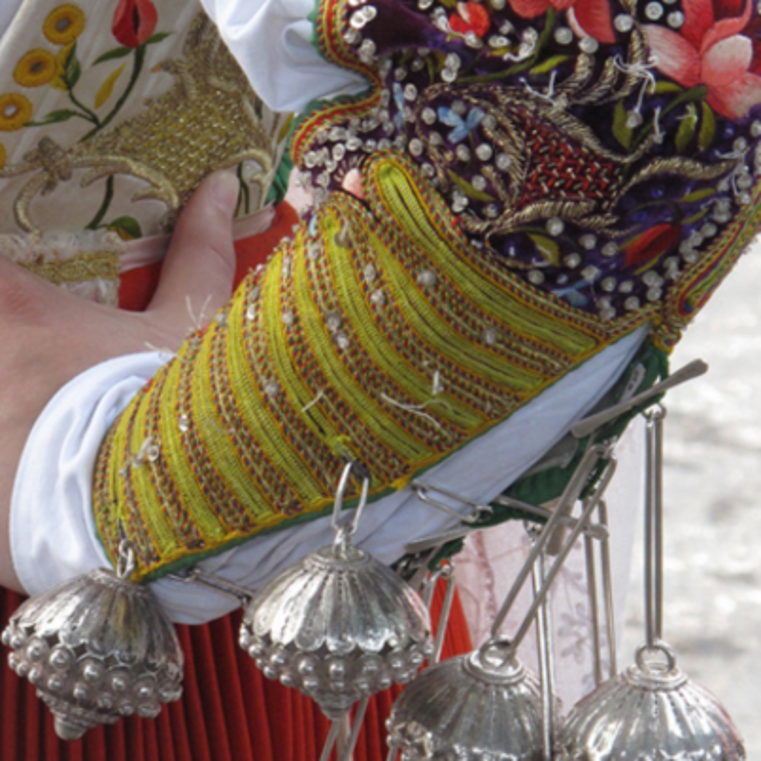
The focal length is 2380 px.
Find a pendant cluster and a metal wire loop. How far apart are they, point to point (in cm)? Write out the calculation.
Pendant cluster: at (452, 743), depth ~ 81.7 cm
Metal wire loop: at (340, 499), depth ~ 83.6 cm
Difference in the image plane ~ 9.2 cm
Depth difference = 83.6 - 81.7 = 1.9 cm
Total distance = sqrt(difference in the image plane**2 + depth difference**2) = sqrt(9.2**2 + 1.9**2) = 9.4 cm
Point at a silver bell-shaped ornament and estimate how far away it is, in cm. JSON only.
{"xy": [652, 718], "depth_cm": 80.6}
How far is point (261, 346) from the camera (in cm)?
85.0
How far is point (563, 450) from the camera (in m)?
0.850
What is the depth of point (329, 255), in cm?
83.7
